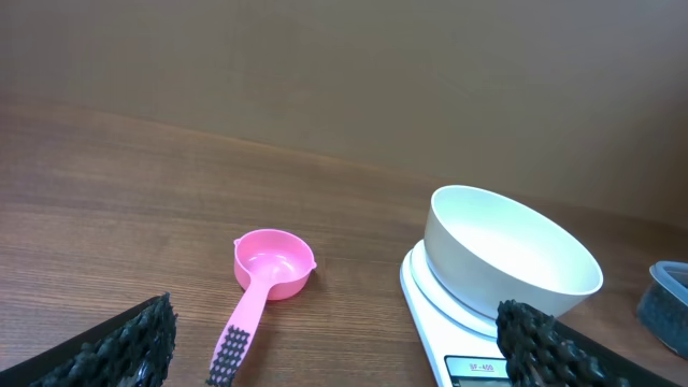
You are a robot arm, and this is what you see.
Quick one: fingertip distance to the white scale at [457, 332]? Roughly 25.8 centimetres
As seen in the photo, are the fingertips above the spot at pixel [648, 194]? No
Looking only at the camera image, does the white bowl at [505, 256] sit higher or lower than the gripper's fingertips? Higher
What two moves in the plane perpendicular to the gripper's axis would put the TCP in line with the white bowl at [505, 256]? 18.6 centimetres to the right and 16.9 centimetres down
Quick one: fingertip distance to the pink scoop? Roughly 26.4 centimetres
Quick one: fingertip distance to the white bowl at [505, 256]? Roughly 36.0 centimetres
